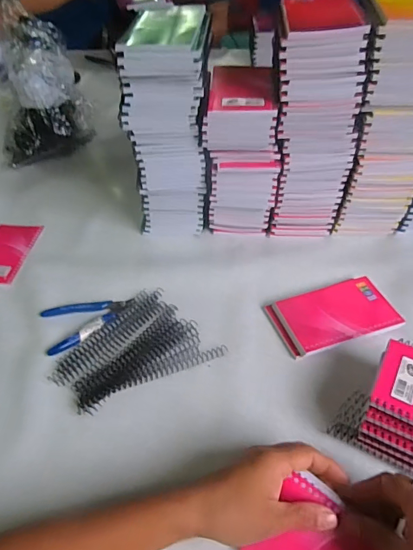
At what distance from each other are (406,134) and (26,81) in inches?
26.07

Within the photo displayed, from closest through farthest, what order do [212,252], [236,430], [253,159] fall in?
[236,430], [253,159], [212,252]

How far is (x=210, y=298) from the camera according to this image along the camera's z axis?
53.9 cm

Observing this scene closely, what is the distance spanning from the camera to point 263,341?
0.494 metres

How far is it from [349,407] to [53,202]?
0.573 metres

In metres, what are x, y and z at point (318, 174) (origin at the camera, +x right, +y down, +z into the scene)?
(0.148, -0.134, 0.549)

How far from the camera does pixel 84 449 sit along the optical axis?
0.414 meters

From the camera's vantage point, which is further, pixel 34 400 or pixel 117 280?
pixel 117 280

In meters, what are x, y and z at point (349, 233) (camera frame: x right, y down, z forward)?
(0.214, -0.062, 0.620)

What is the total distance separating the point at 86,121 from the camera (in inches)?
30.86

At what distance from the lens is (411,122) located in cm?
49.3

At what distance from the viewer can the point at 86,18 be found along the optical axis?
3.933 ft

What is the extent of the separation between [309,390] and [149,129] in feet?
1.174

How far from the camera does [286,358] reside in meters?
0.477

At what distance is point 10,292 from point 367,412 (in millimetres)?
465

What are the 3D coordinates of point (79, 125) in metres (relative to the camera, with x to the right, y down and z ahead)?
(-0.250, -0.293, 0.780)

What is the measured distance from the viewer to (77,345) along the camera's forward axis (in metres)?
0.487

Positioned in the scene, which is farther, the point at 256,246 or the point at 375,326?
the point at 256,246

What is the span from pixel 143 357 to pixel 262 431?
15.6cm

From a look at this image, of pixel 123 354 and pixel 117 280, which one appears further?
pixel 117 280

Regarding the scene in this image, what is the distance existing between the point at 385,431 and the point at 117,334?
0.307 meters

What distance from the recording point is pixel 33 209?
2.268 feet

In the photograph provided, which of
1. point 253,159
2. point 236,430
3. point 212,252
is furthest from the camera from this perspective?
point 212,252
